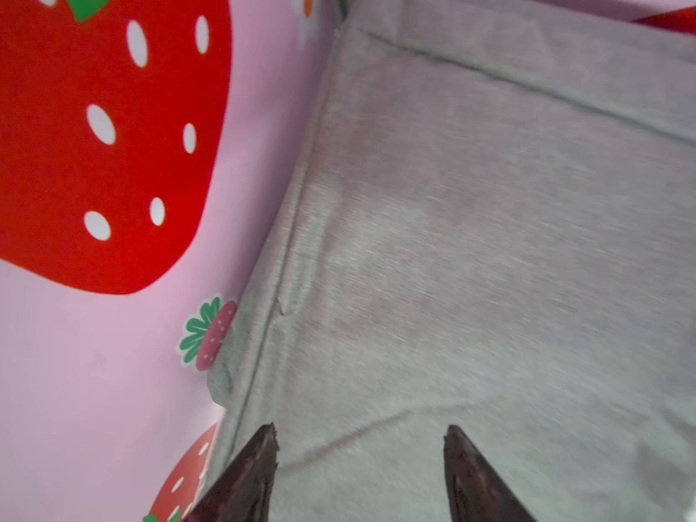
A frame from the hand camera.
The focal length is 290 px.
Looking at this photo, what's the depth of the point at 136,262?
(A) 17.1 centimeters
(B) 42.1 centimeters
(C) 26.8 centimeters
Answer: A
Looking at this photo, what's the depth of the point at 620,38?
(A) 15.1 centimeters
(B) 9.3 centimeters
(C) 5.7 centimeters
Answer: A
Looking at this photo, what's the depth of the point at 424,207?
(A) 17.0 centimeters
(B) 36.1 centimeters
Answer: A
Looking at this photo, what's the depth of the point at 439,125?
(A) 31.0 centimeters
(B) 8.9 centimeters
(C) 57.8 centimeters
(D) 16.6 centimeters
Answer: D
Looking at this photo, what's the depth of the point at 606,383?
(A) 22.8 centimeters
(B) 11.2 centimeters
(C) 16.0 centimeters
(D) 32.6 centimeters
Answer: C
